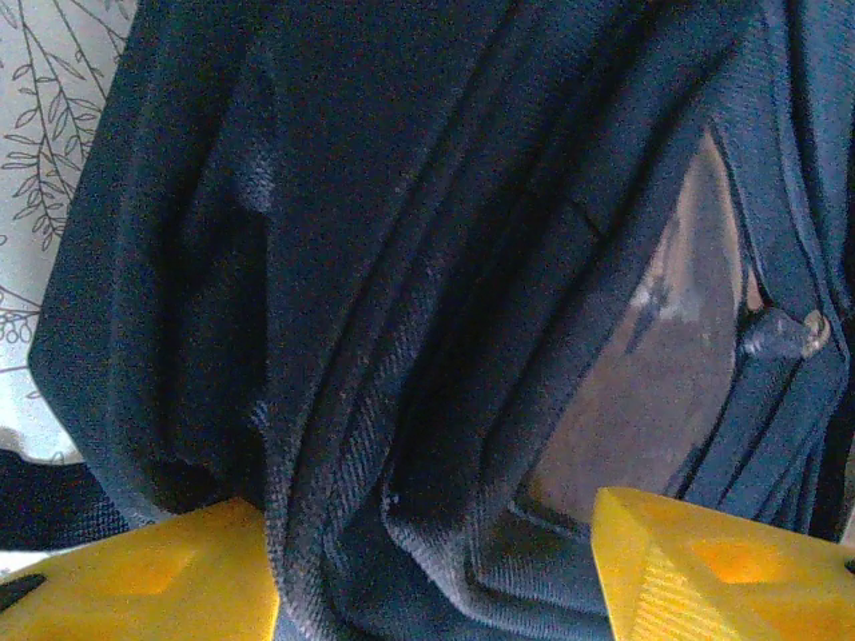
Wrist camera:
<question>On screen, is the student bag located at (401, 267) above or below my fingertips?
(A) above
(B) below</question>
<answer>(A)</answer>
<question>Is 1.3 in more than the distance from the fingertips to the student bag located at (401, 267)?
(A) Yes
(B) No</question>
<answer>(B)</answer>
